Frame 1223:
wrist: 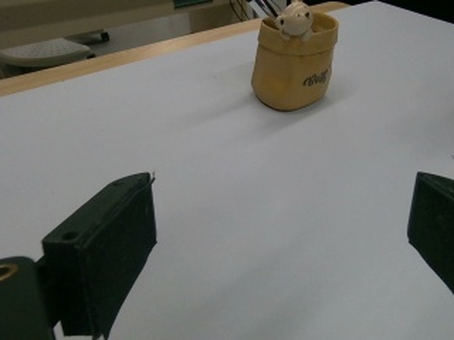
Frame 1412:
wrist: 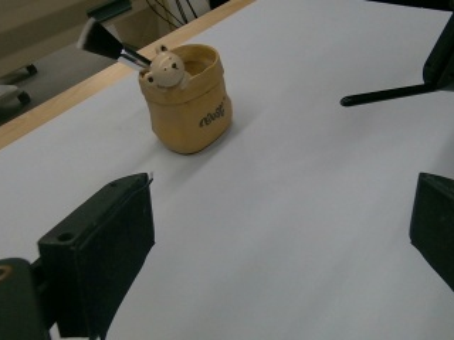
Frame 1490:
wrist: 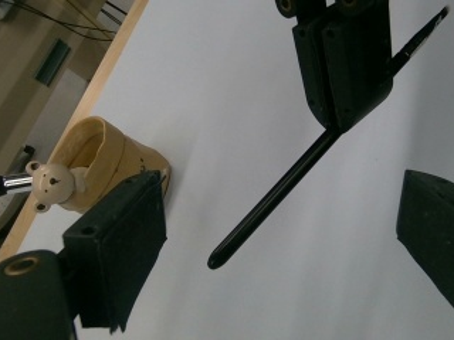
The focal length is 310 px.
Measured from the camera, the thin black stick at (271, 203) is 0.11 metres away.
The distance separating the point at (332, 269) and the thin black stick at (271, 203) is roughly 0.10 metres.
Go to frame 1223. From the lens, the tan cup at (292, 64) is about 0.28 metres away.
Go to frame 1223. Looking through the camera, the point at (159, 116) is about 0.32 metres away.
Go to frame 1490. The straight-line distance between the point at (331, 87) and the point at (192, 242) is 0.18 metres.
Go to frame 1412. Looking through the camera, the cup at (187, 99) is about 0.27 metres away.
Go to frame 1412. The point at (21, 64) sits 1.31 metres from the camera.
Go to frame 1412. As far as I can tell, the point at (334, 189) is 0.25 metres from the camera.
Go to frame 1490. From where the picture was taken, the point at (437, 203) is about 0.07 metres away.
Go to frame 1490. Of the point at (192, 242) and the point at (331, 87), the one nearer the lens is the point at (331, 87).
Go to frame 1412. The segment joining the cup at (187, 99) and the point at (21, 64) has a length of 1.36 metres.
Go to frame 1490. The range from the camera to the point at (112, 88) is 0.45 metres.
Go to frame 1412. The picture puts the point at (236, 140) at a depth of 0.32 metres.
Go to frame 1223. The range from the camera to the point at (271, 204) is 0.23 metres.
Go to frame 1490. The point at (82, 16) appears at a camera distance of 1.50 metres.
